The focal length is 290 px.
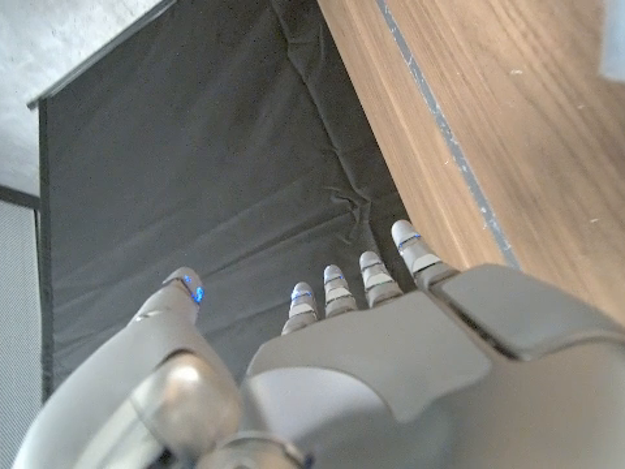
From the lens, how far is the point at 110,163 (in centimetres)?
72.8

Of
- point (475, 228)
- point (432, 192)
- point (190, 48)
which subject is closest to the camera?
point (475, 228)

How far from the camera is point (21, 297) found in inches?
45.86

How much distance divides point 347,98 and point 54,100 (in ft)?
2.96

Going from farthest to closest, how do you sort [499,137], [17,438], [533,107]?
[17,438], [499,137], [533,107]

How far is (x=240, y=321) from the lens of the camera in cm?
54.4

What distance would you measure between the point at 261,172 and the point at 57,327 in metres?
0.59

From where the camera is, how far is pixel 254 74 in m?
0.69

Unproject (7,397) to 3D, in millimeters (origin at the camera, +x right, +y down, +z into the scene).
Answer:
(-1179, 579, 1028)

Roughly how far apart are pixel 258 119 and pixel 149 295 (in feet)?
1.41

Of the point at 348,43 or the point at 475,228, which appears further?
the point at 348,43

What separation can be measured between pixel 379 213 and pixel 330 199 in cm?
9.6

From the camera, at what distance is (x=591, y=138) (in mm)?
142

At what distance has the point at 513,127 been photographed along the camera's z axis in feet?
0.63

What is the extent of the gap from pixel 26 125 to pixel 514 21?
1.61 m

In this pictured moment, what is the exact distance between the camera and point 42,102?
34.17 inches

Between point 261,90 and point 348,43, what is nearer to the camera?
point 348,43

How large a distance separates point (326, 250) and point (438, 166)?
260mm

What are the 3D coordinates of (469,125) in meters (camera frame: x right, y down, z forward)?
(0.123, -0.079, 0.240)

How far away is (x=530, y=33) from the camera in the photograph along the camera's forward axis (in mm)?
155

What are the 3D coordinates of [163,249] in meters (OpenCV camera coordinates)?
(-0.334, 0.031, 0.625)

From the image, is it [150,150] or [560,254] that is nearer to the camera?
[560,254]

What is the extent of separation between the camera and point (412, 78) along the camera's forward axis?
316 mm
